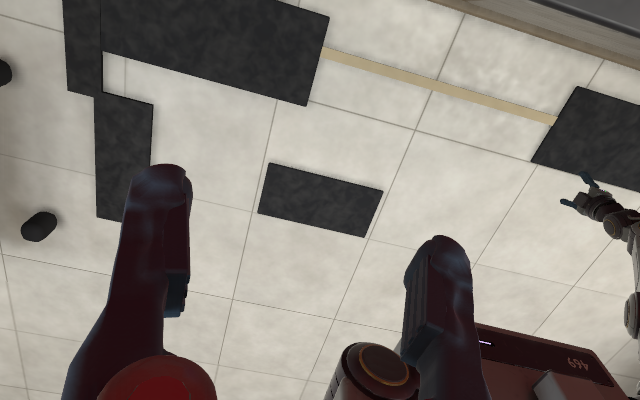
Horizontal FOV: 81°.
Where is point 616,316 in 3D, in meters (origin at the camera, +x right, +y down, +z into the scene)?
(1.733, 0.681, 2.191)

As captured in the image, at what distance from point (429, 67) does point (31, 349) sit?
2.786 m

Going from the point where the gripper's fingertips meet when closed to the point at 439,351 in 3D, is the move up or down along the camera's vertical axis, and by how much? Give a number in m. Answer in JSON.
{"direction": "down", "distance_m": 0.027}

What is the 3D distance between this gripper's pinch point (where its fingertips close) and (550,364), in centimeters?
54.6

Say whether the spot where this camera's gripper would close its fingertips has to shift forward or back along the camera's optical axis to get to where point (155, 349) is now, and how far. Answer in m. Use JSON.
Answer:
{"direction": "back", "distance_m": 0.056}

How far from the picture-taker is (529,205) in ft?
5.922

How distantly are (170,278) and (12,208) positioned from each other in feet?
7.393

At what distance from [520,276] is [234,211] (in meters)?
1.559

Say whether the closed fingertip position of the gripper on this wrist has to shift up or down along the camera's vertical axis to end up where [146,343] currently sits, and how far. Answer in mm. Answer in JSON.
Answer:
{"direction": "down", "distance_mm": 16}

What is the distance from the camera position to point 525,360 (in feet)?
1.645

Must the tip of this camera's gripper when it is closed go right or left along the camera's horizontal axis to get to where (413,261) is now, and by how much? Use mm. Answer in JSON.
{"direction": "right", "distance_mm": 35}

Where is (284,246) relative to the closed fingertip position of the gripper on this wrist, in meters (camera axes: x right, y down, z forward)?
(-0.178, 0.230, 1.804)

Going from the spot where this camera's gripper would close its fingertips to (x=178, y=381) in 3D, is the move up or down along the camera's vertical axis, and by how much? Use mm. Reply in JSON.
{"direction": "down", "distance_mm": 20}

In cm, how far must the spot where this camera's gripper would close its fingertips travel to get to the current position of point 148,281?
5.6

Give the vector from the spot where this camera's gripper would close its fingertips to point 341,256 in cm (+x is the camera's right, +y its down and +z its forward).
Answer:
(11.7, 28.6, 183.8)

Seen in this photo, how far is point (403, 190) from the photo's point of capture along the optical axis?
5.780 ft

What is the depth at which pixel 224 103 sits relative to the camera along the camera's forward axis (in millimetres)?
1551

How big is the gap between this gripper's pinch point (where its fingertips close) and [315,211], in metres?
1.676

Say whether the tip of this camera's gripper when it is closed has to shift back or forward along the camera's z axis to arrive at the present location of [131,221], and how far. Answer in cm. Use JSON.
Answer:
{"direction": "back", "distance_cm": 3.3}

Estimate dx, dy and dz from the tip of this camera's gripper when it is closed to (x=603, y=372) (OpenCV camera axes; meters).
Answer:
(0.406, 0.235, 0.408)
